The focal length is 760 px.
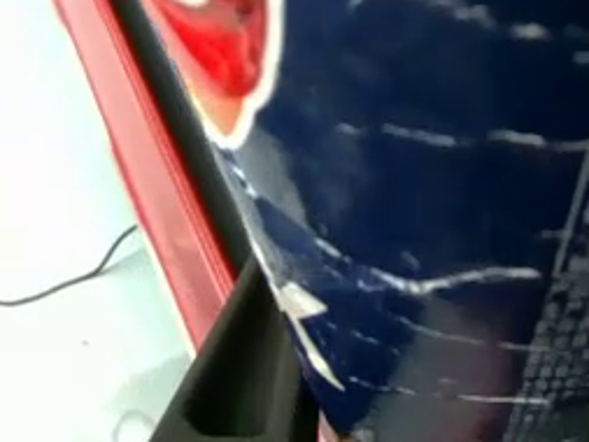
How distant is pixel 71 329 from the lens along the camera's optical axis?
3.953ft

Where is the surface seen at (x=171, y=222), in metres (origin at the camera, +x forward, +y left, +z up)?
(0.249, 0.037, -0.001)

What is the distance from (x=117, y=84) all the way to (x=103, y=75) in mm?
14

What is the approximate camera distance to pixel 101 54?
291 mm

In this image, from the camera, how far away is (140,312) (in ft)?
3.944

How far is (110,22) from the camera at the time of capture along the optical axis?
11.15 inches

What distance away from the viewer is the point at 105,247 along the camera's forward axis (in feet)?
4.156

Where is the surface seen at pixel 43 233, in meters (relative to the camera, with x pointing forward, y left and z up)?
(1.292, 0.390, -0.022)

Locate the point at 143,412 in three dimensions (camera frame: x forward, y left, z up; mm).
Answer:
(1121, 207, -272)

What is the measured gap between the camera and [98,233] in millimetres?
1280

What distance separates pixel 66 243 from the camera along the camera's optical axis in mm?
1277

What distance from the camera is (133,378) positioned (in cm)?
115.2

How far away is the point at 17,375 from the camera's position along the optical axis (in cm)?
117.5
